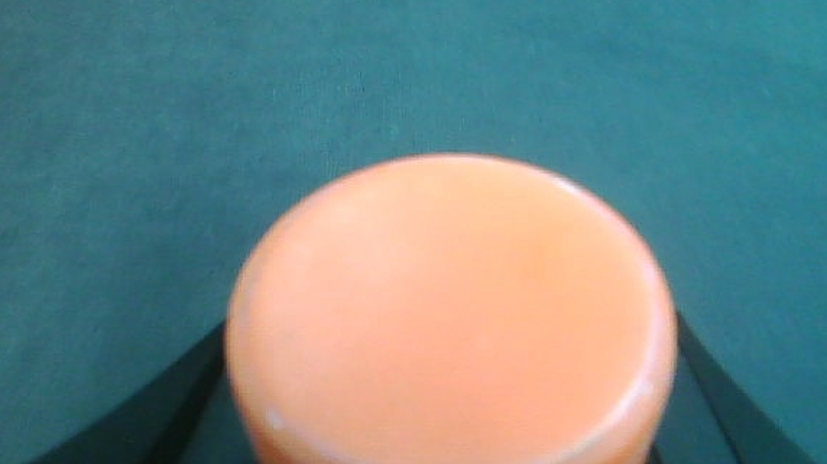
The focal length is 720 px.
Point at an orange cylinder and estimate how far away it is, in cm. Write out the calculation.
Position in the image: (453, 338)
Edge pixels: (226, 344), (674, 344)
Span in the image = 674 - 226 = 448 px
Actual span: about 4.6 cm
Distance from the camera = focal length * actual span / span in the image = 720 * 4.6 / 448 = 7.4 cm
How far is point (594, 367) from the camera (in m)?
0.071
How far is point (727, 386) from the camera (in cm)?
9.2
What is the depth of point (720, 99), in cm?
44.8
